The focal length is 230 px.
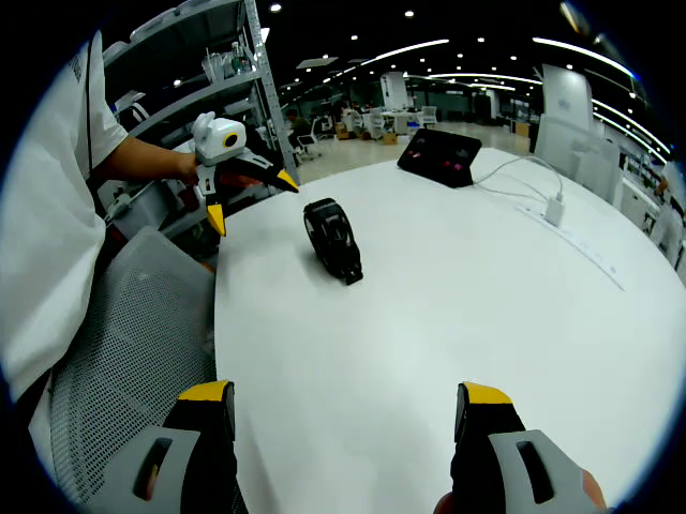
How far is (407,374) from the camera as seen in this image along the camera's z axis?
179 millimetres

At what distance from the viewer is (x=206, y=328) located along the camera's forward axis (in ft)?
0.950

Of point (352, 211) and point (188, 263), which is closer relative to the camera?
point (188, 263)

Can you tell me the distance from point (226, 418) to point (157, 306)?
0.777 feet

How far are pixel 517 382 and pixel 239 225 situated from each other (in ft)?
1.967

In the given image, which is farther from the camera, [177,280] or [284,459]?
[177,280]

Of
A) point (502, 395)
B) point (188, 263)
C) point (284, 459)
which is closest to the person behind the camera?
point (502, 395)

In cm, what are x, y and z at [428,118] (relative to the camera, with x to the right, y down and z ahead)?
(161.5, -303.5, 351.1)

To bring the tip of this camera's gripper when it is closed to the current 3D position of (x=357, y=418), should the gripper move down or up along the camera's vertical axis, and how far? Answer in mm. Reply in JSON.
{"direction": "down", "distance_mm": 57}

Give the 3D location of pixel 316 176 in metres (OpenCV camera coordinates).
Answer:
(-0.381, -1.243, 2.737)

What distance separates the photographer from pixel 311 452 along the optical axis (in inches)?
5.48

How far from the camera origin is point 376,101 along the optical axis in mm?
4563

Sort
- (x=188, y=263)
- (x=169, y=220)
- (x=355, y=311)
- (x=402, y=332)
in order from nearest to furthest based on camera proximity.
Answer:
(x=402, y=332) < (x=355, y=311) < (x=188, y=263) < (x=169, y=220)

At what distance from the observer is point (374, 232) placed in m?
0.344

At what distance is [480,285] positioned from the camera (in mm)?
232

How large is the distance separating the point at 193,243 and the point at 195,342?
4.364 feet

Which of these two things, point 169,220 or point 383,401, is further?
point 169,220

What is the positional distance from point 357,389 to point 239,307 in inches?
7.35

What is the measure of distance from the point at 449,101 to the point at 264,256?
5958 mm

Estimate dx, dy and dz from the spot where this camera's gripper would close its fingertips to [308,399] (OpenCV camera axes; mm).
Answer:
(-37, 51, 50)

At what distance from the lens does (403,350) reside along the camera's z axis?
0.197 metres

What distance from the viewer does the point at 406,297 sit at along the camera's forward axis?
0.792ft

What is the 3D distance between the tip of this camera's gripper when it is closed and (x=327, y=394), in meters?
0.072

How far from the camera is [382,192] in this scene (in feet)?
1.502

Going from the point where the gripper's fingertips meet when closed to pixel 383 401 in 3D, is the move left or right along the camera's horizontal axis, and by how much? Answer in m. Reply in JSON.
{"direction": "right", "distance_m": 0.027}

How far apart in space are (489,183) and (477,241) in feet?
0.828

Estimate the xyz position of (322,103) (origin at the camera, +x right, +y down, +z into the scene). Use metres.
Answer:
(-0.606, -4.254, 4.540)
